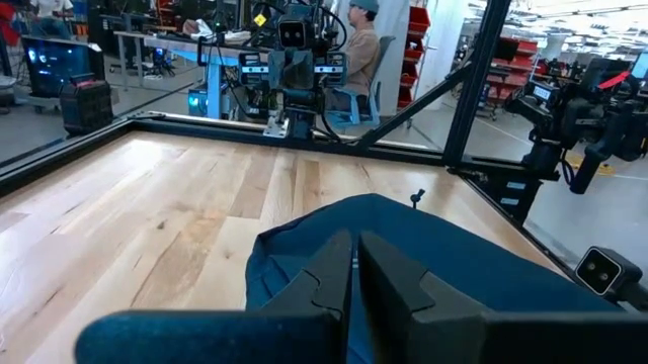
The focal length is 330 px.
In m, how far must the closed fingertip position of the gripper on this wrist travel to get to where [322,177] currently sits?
0.51

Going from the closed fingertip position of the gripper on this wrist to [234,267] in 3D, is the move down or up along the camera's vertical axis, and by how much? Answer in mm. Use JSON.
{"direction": "down", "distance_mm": 70}

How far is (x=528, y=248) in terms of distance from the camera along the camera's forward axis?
48.6 cm

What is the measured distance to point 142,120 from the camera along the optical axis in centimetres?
73.2

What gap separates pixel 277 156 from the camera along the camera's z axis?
2.276 feet

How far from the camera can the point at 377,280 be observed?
8.0 centimetres

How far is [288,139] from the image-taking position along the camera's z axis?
780mm

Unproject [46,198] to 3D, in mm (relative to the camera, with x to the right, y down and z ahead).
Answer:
(-366, 18, 423)

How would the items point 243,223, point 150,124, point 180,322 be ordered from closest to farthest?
1. point 180,322
2. point 243,223
3. point 150,124

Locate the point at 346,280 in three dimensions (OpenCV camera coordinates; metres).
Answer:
(0.004, 0.020, 0.068)

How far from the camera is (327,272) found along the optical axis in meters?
0.07

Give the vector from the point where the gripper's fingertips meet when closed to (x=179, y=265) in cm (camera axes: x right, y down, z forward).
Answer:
(-16.5, 6.6, 23.4)

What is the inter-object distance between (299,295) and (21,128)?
3522 millimetres

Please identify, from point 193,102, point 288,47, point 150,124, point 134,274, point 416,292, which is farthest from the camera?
point 193,102

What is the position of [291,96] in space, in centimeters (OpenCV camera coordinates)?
(-7.6, -18.9, 70.2)

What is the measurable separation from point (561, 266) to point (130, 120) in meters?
0.84

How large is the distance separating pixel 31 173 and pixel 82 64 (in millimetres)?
3208

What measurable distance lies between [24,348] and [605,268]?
572 millimetres

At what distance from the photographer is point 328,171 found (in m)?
0.65

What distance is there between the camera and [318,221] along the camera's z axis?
0.29 meters

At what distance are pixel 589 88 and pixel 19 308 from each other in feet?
3.56

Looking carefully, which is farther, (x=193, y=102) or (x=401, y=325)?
(x=193, y=102)

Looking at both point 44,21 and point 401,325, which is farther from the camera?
point 44,21

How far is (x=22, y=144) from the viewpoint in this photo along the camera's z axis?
2316 mm

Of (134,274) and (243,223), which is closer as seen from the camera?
(134,274)

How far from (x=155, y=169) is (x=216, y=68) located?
6.278 feet

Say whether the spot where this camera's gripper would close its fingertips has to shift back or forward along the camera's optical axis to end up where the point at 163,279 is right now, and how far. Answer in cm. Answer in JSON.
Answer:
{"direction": "forward", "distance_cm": 21.1}
